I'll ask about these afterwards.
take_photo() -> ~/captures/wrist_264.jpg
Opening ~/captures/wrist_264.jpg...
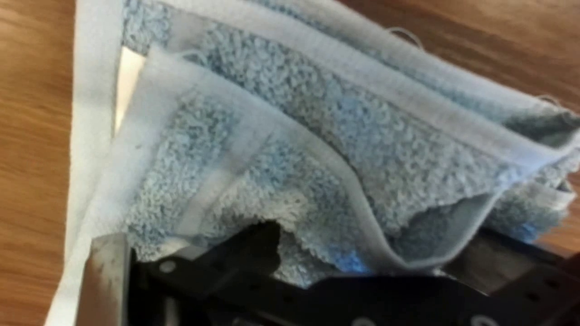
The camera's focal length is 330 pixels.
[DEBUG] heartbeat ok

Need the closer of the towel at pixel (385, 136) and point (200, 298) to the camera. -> Point (200, 298).
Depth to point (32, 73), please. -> About 4.3 inches.
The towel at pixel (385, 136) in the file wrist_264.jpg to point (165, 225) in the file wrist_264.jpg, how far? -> roughly 3.4 inches
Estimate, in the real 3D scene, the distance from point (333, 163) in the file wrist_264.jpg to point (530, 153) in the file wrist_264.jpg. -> Close to 2.4 inches.
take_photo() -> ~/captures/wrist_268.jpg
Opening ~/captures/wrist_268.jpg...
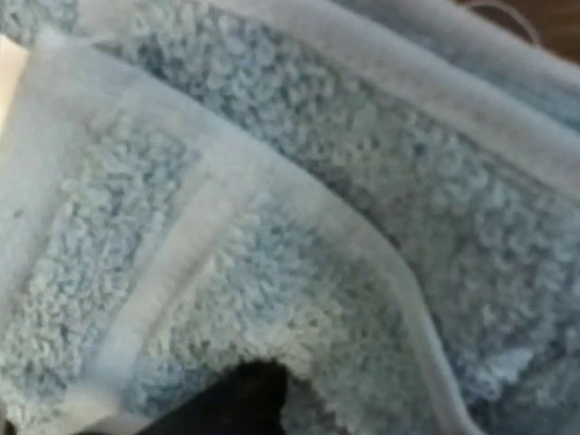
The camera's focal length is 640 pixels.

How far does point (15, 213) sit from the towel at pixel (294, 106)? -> About 2.3 inches apart.
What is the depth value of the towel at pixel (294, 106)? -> It's 4.7 inches away.
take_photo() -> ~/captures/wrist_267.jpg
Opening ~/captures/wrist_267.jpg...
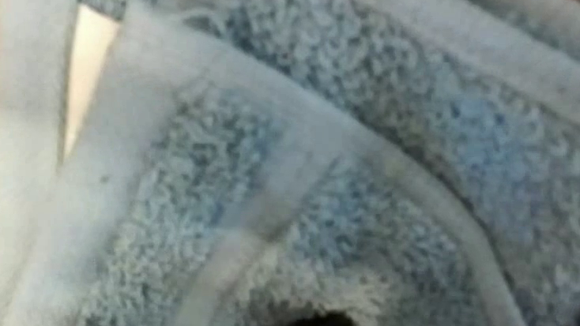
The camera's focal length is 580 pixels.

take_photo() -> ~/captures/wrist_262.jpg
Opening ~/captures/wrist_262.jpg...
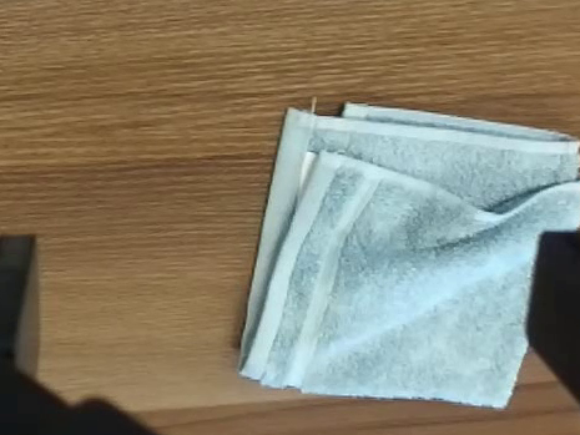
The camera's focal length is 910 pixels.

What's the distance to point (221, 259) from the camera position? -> 22.1 inches, roughly.
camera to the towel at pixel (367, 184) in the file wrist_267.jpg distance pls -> The depth is 4.5 inches.
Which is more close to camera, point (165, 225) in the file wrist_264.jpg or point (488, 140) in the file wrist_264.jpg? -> Point (488, 140) in the file wrist_264.jpg is nearer the lens.
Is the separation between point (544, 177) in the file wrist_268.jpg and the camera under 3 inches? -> No.
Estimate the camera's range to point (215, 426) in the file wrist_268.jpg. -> I'd say 4.1 inches.
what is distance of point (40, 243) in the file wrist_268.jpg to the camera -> 5.1 inches.
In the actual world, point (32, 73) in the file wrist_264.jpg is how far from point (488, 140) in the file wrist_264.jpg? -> That's roughly 5.9 inches.
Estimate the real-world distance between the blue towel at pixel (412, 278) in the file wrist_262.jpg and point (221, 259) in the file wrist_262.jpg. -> Straight line: 4.5 inches.
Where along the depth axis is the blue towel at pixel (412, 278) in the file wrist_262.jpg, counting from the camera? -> The depth is 22.3 inches.
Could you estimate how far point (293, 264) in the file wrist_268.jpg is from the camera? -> Point (293, 264) in the file wrist_268.jpg sits about 4.9 inches away.
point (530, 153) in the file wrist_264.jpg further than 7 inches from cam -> No.
